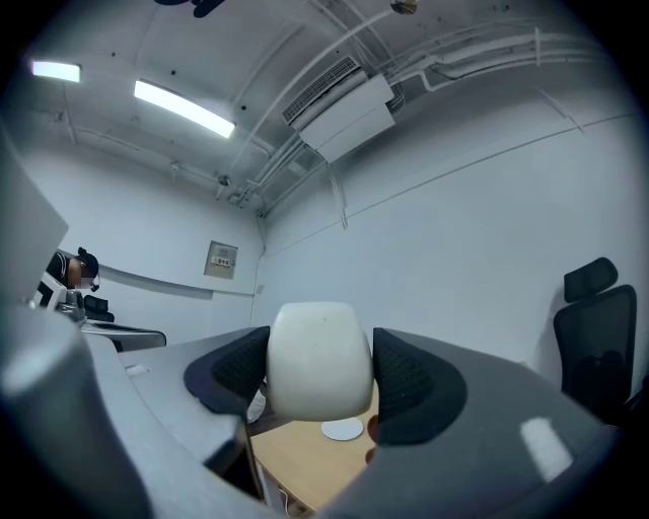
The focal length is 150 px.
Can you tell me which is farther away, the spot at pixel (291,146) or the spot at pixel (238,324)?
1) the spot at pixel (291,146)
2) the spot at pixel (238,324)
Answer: 2
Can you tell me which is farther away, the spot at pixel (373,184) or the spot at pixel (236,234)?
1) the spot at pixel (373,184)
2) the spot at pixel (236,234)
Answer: 2
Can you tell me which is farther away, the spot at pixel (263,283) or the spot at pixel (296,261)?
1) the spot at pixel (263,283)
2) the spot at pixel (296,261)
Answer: 1
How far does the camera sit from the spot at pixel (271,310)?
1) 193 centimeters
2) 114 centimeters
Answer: 1
